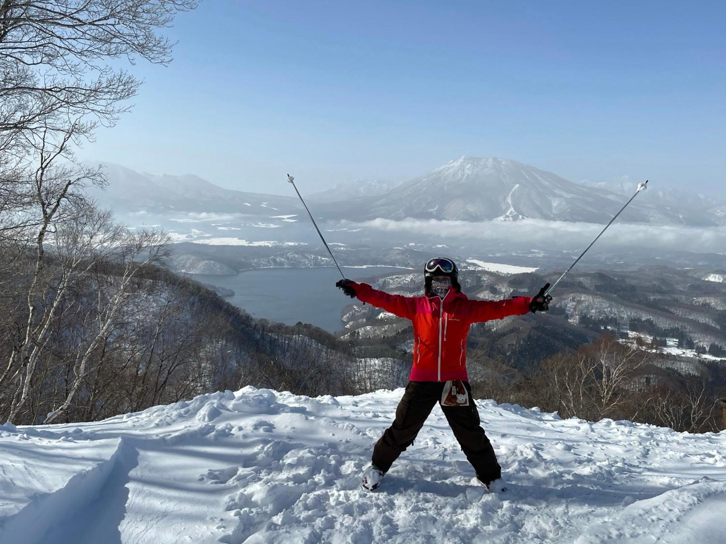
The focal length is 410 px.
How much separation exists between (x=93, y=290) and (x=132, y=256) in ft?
9.41

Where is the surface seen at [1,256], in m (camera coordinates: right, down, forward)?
(-6.52, -0.27, 7.43)

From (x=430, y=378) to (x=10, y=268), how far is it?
835cm

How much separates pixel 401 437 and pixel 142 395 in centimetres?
1568

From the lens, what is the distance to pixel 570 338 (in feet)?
227

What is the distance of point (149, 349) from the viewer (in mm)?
20250

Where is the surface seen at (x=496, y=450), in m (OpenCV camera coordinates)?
(1.42, 1.90, 4.38)

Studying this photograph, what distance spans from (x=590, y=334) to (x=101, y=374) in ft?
272

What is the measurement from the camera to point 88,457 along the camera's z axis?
341 cm

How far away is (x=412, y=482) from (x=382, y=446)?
42 centimetres

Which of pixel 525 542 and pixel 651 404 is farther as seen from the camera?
pixel 651 404

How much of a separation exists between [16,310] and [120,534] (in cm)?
1146

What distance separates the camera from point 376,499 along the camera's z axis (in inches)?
128

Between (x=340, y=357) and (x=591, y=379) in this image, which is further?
(x=340, y=357)

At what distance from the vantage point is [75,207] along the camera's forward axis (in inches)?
338

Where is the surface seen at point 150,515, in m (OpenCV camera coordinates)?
(-1.48, 1.69, 2.87)

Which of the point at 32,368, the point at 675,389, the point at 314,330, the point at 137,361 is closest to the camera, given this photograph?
the point at 32,368

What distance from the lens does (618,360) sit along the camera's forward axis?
85.5 ft

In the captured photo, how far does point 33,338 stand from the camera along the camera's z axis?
10.3m

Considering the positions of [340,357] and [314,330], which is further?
[314,330]

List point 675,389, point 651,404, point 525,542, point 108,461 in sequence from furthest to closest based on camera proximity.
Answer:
1. point 675,389
2. point 651,404
3. point 108,461
4. point 525,542

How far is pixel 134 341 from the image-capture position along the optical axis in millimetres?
15250

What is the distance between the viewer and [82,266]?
11.8 metres
